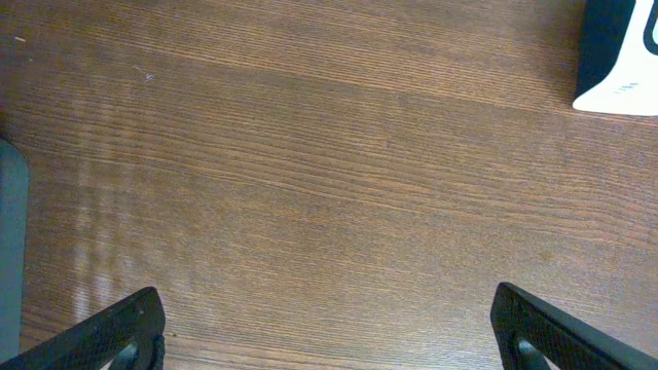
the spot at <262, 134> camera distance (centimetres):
29.7
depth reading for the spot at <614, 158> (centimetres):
29.0
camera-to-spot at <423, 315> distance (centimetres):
28.8
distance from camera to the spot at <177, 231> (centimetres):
29.5
